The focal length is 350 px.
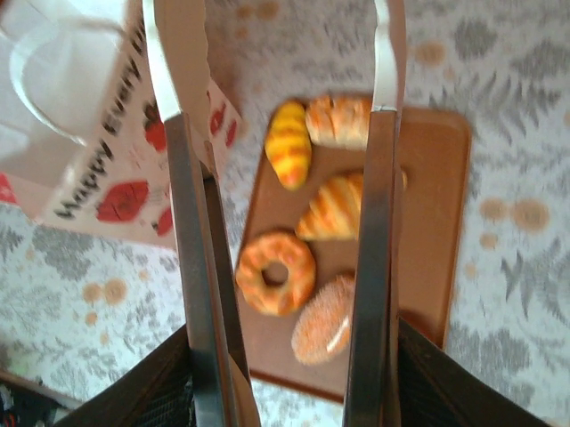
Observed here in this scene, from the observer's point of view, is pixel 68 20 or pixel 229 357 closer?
pixel 229 357

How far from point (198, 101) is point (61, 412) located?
1.940ft

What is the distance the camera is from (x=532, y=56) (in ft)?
1.454

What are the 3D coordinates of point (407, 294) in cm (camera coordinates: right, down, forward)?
(14.7, 9.5, 42.0)

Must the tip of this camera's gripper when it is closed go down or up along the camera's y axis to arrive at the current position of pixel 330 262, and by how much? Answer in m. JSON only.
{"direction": "down", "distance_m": 0.027}

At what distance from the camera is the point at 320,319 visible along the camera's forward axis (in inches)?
15.21

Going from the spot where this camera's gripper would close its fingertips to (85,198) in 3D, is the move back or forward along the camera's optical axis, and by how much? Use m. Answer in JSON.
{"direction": "forward", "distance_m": 0.175}

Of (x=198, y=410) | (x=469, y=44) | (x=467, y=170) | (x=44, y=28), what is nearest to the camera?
(x=198, y=410)

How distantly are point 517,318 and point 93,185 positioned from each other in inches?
17.95

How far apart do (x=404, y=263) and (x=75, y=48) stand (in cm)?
43.9

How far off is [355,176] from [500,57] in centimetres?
25.4

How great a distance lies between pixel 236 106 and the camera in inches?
20.81

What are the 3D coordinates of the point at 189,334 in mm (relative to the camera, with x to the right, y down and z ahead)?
(-22, 26, 77)

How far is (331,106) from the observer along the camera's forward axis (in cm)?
44.9

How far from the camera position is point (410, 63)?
1.570 feet

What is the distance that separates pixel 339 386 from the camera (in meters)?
0.418

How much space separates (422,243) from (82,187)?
367 millimetres

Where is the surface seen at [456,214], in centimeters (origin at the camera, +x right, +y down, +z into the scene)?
(20.9, -0.2, 42.4)

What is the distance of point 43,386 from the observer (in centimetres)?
51.2

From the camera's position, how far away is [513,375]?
383 mm

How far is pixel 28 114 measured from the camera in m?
0.319

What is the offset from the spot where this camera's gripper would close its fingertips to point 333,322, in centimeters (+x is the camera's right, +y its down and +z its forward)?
(5.0, 8.5, 28.8)

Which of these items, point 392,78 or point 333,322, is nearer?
point 392,78

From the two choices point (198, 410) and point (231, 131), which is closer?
point (198, 410)

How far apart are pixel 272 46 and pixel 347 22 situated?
0.118 metres

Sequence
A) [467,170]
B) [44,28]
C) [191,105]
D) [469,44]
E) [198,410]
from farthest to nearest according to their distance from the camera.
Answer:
1. [469,44]
2. [467,170]
3. [44,28]
4. [191,105]
5. [198,410]

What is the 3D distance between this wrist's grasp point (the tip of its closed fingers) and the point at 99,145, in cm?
23.8
